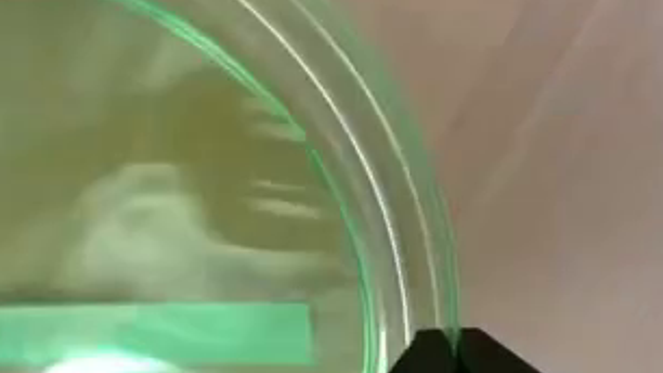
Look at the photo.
Give an estimate of the distance between the lime plate at (50,226) and the spot at (347,135). Reply in plain English.
Answer:
The straight-line distance between the lime plate at (50,226) and the spot at (347,135) is 56 millimetres.
What's the distance to the lime plate at (50,226) from the camera position? Reply in plain English.
Answer:
The camera sees the lime plate at (50,226) at a depth of 129 millimetres.
Can you tell how far the spot at (154,356) is from the camera? Reply in plain English.
Answer:
Looking through the camera, the spot at (154,356) is about 134 millimetres away.
Need depth of the spot at (107,263) from the camera. Reply in plain English.
Answer:
The range from the camera to the spot at (107,263) is 130 millimetres.
What depth does the camera see the spot at (102,174) at? Reply in plain English.
Answer:
The distance from the camera to the spot at (102,174) is 125 millimetres.
